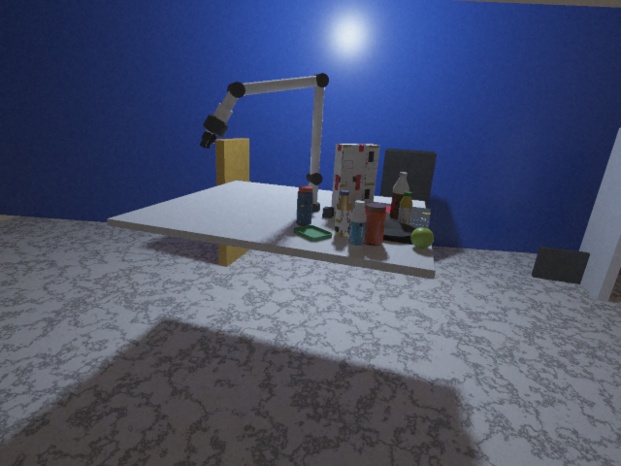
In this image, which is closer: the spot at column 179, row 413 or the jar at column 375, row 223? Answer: The nearer one is the jar at column 375, row 223.
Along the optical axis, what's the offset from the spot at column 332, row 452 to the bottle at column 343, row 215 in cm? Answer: Around -24 cm, I think.
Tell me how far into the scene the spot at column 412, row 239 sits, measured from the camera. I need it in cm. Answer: Around 112 cm.
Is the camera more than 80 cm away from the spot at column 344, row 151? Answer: yep
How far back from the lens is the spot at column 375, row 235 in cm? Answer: The camera is 112 cm from the spot at column 375, row 235.
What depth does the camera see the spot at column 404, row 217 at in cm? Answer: It's roughly 133 cm from the lens.
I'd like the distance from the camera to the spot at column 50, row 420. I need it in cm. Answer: Approximately 149 cm.
